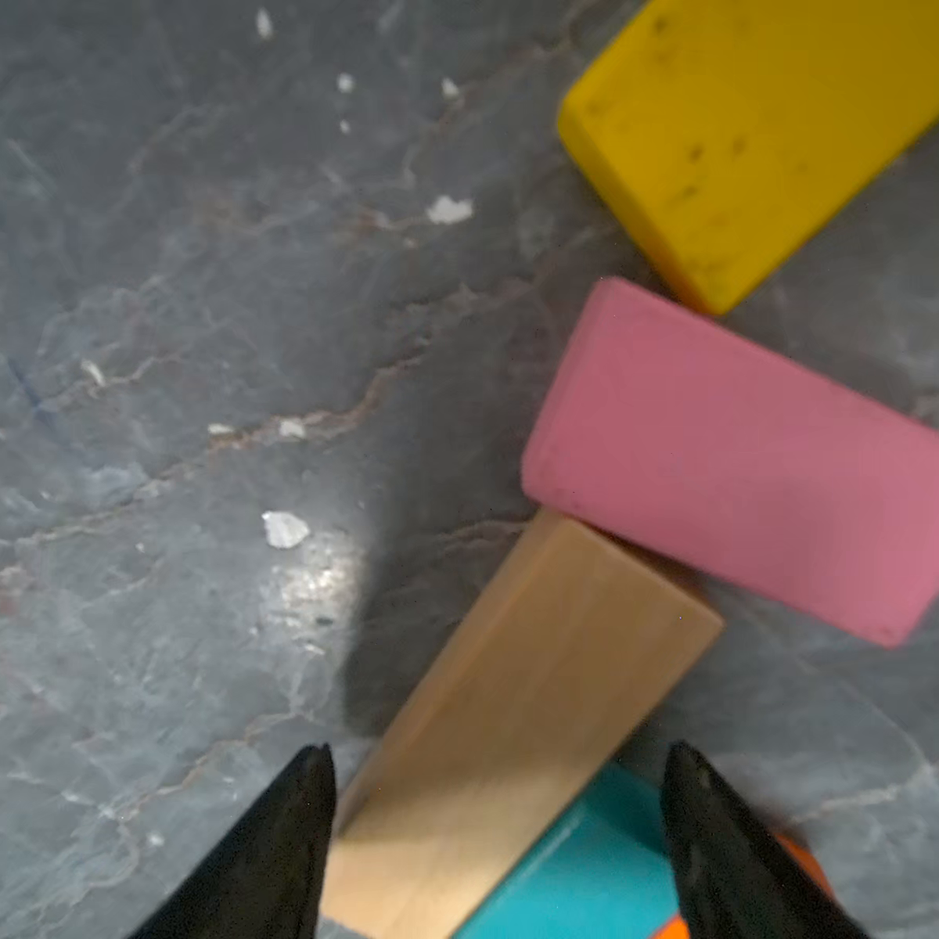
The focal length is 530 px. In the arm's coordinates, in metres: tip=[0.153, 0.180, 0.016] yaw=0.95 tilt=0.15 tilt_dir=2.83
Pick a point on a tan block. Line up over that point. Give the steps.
Tan block: at (514, 699)
Going straight down, the gripper lands at: (513, 770)
Offset right in the picture ≈ 0.000 m
Offset up in the picture ≈ 0.021 m
Picture right, in the arm's axes = (cos(yaw), sin(yaw)) = (cos(0.95), sin(0.95)) = (0.582, 0.813)
Picture up, in the arm's axes = (-sin(yaw), cos(yaw)) = (-0.813, 0.582)
Move = offset right × picture right + offset up × picture up = 0.000 × (0.582, 0.813) + 0.021 × (-0.813, 0.582) = (-0.017, 0.012) m
Target = tip + move = (0.153, 0.180) + (-0.017, 0.012) = (0.136, 0.192) m
Distance to move = √((-0.017)² + 0.012²) = 0.021 m
Lined up before the move (within 0.02 m)? 0.021 ≥ 0.02, so no
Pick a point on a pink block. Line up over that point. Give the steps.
Pink block: at (766, 464)
Going straight down, the gripper lands at: (513, 770)
Offset right in the picture ≈ 0.033 m
Offset up in the picture ≈ 0.057 m
Picture right, in the arm's axes = (cos(yaw), sin(yaw)) = (cos(0.95), sin(0.95)) = (0.582, 0.813)
Picture up, in the arm's axes = (-sin(yaw), cos(yaw)) = (-0.813, 0.582)
Move = offset right × picture right + offset up × picture up = 0.033 × (0.582, 0.813) + 0.057 × (-0.813, 0.582) = (-0.027, 0.060) m
Target = tip + move = (0.153, 0.180) + (-0.027, 0.060) = (0.126, 0.240) m
Distance to move = √((-0.027)² + 0.060²) = 0.066 m
Lined up before the move (within 0.02 m)? 0.066 ≥ 0.02, so no
